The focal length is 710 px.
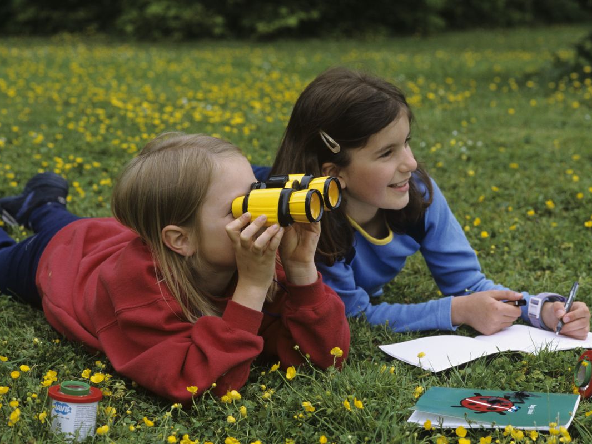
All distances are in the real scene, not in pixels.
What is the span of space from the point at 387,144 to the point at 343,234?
417 millimetres

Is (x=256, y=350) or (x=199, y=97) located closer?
(x=256, y=350)

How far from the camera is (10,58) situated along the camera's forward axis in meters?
11.3

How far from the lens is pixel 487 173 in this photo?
523 cm

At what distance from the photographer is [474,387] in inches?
96.7

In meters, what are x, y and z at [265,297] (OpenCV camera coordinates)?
(-0.11, 0.28, 2.63)

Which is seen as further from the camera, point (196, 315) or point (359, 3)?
point (359, 3)

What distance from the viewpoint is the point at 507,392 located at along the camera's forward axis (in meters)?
2.33

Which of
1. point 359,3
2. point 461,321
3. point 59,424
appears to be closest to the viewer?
point 59,424

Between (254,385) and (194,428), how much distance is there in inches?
11.7

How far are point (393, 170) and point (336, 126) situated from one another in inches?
11.1

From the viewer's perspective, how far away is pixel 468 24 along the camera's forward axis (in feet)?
69.8

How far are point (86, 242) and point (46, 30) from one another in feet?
60.3

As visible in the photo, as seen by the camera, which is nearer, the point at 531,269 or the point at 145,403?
the point at 145,403

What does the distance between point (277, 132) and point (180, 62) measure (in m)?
5.75

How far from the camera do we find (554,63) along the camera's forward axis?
9.00 metres

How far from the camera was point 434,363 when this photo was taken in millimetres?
2622

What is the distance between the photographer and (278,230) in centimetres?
219

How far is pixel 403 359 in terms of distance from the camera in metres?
2.68

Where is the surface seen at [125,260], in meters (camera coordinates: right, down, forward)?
(-0.58, 0.13, 2.43)

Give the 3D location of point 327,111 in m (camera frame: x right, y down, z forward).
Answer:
(0.13, -0.44, 2.81)

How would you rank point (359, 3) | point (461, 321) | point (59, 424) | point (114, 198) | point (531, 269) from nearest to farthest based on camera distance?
point (59, 424)
point (114, 198)
point (461, 321)
point (531, 269)
point (359, 3)

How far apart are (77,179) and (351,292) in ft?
9.21
